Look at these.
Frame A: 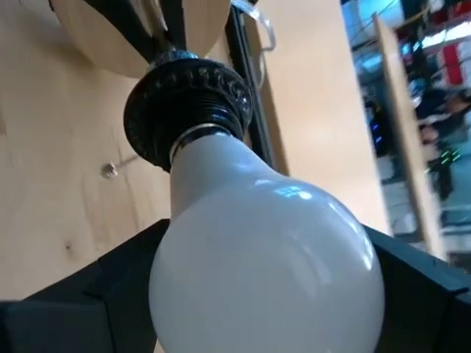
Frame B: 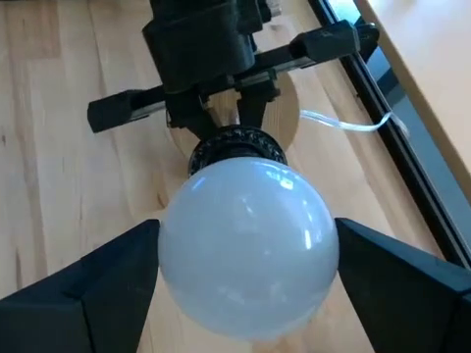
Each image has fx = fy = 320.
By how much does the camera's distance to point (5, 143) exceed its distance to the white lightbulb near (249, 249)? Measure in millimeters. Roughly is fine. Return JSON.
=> {"value_mm": 248}
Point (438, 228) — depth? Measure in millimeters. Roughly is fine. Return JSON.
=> {"value_mm": 417}
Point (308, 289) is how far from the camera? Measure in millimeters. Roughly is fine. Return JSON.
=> {"value_mm": 94}
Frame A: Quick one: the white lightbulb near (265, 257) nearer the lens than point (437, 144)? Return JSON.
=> {"value": true}
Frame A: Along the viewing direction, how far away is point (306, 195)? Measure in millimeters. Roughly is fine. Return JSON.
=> {"value_mm": 71}
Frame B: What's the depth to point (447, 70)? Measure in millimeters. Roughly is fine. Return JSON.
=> {"value_mm": 604}
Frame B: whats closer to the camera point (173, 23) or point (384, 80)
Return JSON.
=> {"value": "point (173, 23)"}
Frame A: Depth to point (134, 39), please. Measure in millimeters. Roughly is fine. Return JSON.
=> {"value_mm": 168}
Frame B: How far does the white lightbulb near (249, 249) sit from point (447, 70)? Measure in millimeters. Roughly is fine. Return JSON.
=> {"value_mm": 676}
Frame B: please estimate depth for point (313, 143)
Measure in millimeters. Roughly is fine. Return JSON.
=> {"value_mm": 440}
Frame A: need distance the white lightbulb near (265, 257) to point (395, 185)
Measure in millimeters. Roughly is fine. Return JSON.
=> {"value_mm": 3097}
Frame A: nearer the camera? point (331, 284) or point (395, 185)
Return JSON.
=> {"value": "point (331, 284)"}
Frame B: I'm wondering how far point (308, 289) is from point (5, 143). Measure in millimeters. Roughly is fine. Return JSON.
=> {"value_mm": 378}
